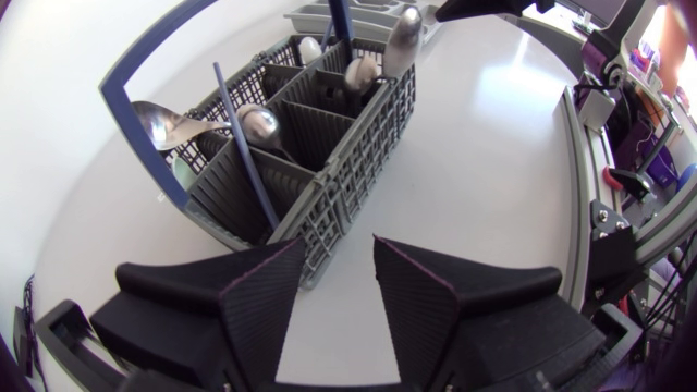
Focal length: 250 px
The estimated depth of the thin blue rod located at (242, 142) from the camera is 6.4 inches.
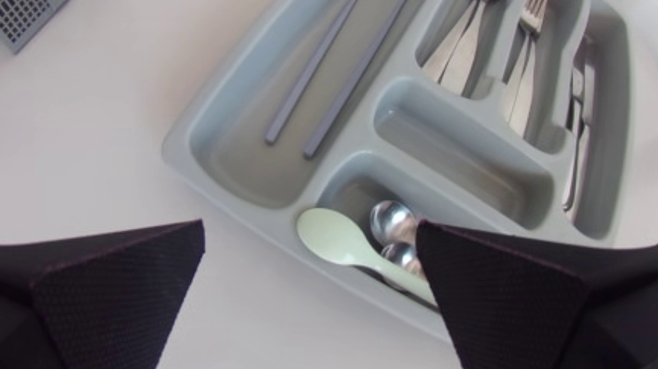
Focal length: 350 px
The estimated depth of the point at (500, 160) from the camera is 7.9 inches.
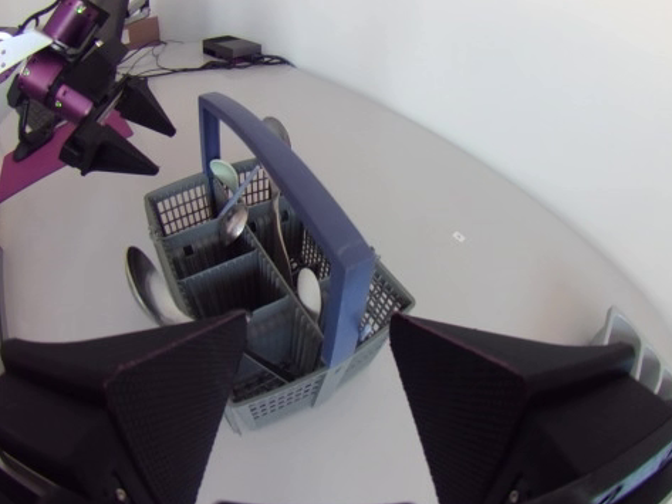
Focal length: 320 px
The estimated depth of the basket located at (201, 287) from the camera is 9.7 inches.
